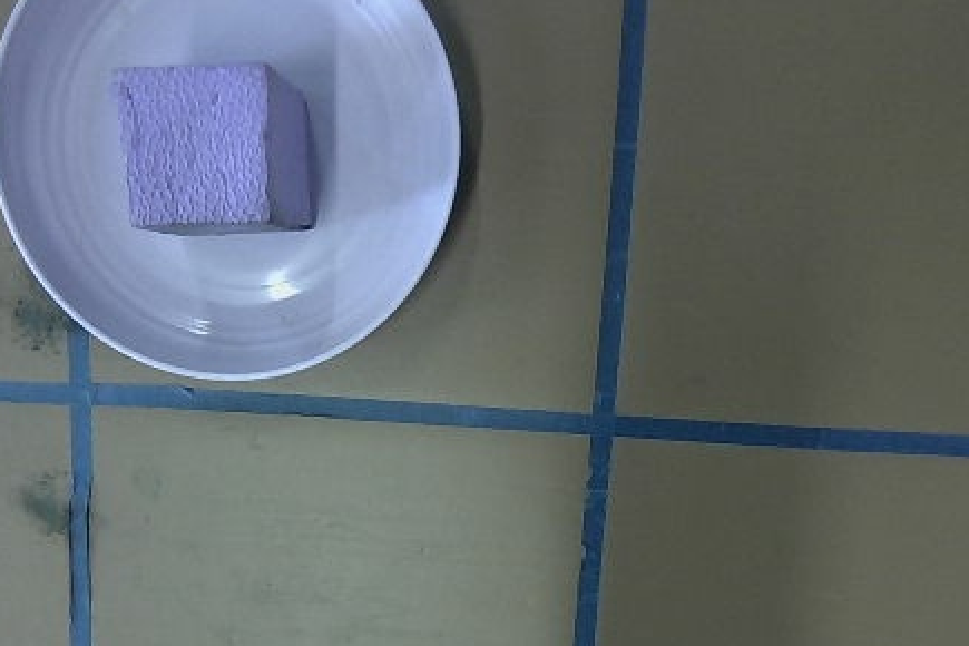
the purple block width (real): 3.0 in
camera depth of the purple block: 15.3 in
